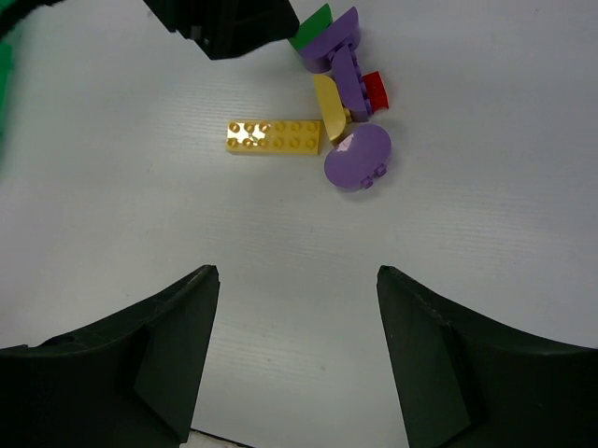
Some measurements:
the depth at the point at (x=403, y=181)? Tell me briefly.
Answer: 33.2 centimetres, roughly.
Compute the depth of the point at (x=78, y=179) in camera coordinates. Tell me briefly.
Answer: 42.5 centimetres from the camera.
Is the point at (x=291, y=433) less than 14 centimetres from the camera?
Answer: no
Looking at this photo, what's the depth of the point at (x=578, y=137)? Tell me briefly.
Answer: Somewhere near 29.8 centimetres.
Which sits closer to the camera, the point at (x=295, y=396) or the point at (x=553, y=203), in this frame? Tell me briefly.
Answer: The point at (x=553, y=203) is the nearer one.
